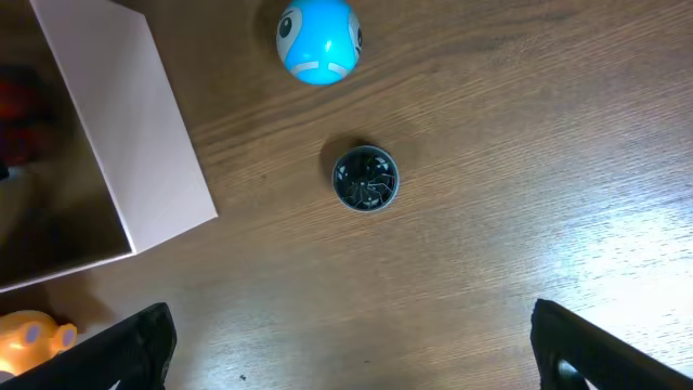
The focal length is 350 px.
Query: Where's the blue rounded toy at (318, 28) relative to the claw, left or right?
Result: left
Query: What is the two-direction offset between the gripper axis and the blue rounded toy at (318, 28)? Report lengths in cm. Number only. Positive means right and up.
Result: [-1.7, 7.4]
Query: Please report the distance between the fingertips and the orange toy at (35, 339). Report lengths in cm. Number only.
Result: 42.5
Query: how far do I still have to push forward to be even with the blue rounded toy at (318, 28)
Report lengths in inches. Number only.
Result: 6.9
